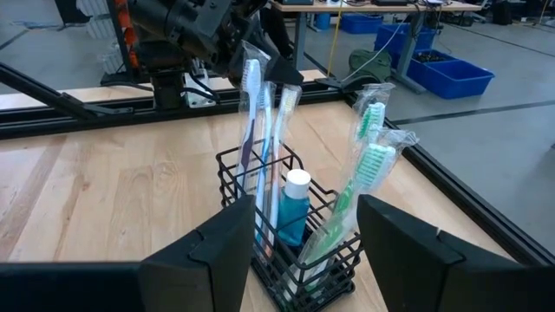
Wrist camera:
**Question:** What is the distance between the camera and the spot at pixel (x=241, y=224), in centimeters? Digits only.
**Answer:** 8.0

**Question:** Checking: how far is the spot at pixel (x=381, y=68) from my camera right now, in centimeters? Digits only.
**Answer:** 278.5

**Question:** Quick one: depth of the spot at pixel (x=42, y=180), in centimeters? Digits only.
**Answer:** 38.5

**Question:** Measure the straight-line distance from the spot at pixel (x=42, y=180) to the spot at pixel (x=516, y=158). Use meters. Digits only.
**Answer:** 2.531

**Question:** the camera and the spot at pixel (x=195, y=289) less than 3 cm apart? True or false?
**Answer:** False

